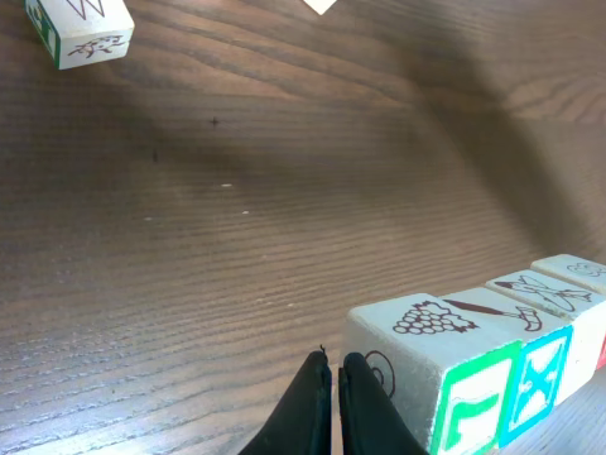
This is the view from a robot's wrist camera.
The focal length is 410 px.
Of the spot at pixel column 547, row 159 and the spot at pixel column 217, row 292, the one nearer the lens is the spot at pixel column 217, row 292.
The estimated depth of the spot at pixel column 441, row 393 from the camera is 0.077 m.
The depth of the spot at pixel column 567, row 403 is 0.382 m.
From the viewpoint of this photo, the spot at pixel column 76, row 236 is 0.187 m away.
As for the spot at pixel column 519, row 250 and the spot at pixel column 489, row 425, the farther away is the spot at pixel column 519, row 250.
Taking depth into account, the spot at pixel column 217, row 292 and the spot at pixel column 441, row 393 are 0.157 m apart.
The distance of the spot at pixel column 547, row 159 from the spot at pixel column 567, row 403 is about 0.252 m.
